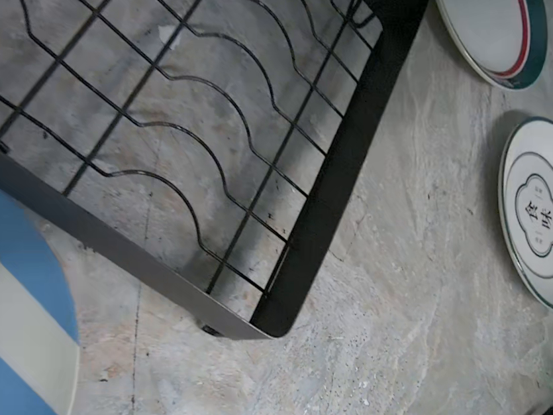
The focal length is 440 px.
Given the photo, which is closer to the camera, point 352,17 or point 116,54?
point 116,54

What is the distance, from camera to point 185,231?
0.279 m

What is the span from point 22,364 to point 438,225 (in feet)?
1.113

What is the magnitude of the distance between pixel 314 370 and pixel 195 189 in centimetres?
14.4

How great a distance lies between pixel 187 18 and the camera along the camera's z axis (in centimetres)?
29.6

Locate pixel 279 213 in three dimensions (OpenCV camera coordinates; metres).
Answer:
(0.002, 0.006, 0.319)

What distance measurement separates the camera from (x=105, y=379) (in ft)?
0.793

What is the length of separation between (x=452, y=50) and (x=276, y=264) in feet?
1.036

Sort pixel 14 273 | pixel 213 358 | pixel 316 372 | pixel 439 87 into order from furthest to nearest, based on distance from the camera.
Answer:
1. pixel 439 87
2. pixel 316 372
3. pixel 213 358
4. pixel 14 273

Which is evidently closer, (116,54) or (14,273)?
(14,273)

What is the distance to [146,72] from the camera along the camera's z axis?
0.276m

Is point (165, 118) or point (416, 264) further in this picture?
point (416, 264)

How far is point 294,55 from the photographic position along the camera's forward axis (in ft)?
1.051

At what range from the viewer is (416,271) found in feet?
1.257

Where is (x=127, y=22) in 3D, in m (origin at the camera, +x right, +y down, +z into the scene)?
(-0.088, -0.100, 0.283)

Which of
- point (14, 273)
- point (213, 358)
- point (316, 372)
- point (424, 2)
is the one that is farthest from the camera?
point (424, 2)

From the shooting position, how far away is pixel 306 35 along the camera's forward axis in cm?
36.2

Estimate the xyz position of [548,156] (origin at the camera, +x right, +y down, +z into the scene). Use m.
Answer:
(0.316, -0.053, 0.518)

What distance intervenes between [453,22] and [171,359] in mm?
422

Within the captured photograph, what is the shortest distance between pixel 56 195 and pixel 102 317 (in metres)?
0.088

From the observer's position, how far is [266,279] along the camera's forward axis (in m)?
0.304

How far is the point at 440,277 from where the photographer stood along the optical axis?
396 mm

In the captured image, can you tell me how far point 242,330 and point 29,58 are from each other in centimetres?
17.7
